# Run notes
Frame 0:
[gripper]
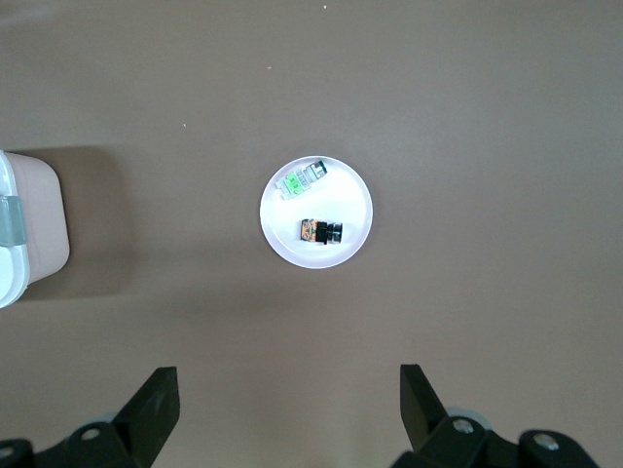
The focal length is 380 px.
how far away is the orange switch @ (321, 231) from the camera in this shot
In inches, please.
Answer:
24.5 inches
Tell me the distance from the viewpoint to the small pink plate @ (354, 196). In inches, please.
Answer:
24.8 inches
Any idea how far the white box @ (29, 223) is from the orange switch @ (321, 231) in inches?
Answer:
16.9 inches
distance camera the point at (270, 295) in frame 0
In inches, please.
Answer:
25.8 inches
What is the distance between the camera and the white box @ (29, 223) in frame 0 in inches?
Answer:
21.0 inches
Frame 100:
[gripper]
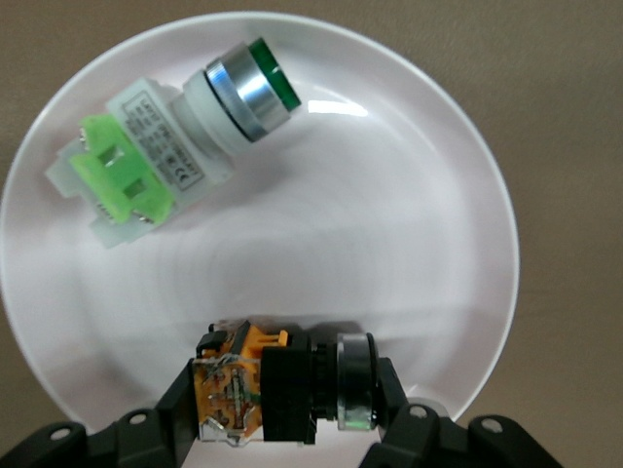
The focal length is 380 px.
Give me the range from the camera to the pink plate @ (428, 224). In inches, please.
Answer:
5.7 inches
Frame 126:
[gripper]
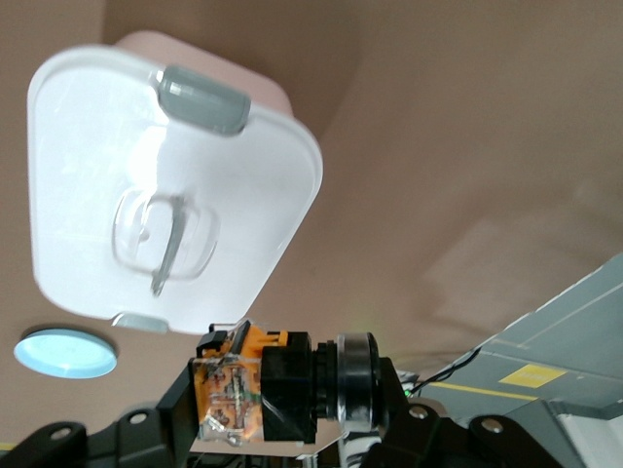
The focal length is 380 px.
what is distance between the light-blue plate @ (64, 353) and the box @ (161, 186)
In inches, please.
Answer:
26.4 inches
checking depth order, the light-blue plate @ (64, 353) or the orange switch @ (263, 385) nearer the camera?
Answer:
the orange switch
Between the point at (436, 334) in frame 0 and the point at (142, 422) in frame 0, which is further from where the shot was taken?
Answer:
the point at (436, 334) in frame 0
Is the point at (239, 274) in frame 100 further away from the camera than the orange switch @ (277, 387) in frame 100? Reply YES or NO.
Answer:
YES
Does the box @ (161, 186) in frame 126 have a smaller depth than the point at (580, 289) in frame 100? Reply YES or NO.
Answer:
NO
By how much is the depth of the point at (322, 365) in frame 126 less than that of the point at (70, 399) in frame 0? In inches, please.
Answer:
21.7 inches
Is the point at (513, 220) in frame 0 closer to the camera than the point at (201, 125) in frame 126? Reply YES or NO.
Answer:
NO
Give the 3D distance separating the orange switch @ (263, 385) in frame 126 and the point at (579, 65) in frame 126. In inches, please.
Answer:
20.7 inches
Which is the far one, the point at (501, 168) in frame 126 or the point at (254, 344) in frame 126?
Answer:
the point at (501, 168) in frame 126
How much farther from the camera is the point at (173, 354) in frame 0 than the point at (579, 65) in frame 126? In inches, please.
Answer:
8.9 inches
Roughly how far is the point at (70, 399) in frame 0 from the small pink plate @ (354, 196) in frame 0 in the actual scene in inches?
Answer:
25.0 inches
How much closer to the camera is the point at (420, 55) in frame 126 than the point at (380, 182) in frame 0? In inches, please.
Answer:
8.2 inches
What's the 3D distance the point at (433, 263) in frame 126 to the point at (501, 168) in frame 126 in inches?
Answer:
8.3 inches
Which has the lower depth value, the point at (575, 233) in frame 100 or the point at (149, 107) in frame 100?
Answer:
the point at (149, 107) in frame 100
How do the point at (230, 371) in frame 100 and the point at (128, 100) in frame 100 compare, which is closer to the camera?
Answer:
the point at (128, 100) in frame 100
